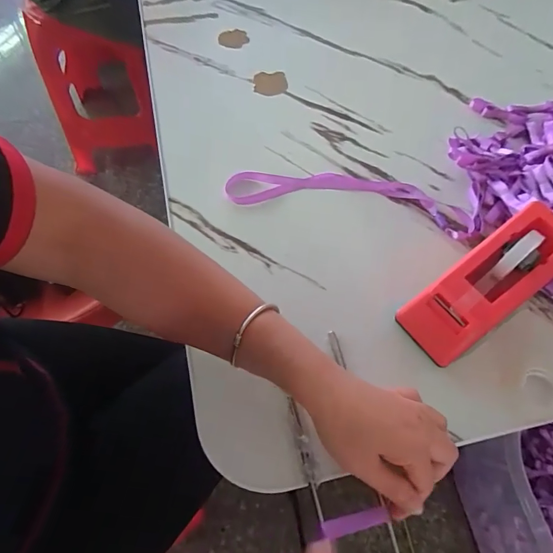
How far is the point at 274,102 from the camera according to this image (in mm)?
508

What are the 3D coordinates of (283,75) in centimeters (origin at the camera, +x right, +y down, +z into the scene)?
(0.9, -25.8, 52.3)

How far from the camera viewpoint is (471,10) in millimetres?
602

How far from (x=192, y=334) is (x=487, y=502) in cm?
53.5

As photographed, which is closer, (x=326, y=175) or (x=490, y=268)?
(x=490, y=268)

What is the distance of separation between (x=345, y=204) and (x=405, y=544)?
0.862 meters

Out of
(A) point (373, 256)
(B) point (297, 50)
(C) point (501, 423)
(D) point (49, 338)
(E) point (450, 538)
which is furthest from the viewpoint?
(E) point (450, 538)

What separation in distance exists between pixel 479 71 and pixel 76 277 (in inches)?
23.78

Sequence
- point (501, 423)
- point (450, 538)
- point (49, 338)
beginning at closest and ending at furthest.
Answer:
1. point (501, 423)
2. point (49, 338)
3. point (450, 538)

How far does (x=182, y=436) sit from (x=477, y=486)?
17.66 inches

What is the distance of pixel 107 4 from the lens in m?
0.929

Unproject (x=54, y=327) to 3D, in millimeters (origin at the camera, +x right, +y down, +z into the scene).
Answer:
(-280, 65, 507)

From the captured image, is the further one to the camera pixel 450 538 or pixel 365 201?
pixel 450 538

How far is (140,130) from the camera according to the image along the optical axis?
121.3cm

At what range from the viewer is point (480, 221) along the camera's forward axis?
41.3cm

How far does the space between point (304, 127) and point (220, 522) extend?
0.867m

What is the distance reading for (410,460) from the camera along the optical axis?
0.269 m

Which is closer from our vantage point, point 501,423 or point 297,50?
point 501,423

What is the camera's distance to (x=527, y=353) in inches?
13.85

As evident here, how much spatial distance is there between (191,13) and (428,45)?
346 millimetres

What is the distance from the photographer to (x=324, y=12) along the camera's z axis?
639mm

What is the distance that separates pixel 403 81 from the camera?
1.728 feet

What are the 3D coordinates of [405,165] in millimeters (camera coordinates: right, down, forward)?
(146, -125, 459)
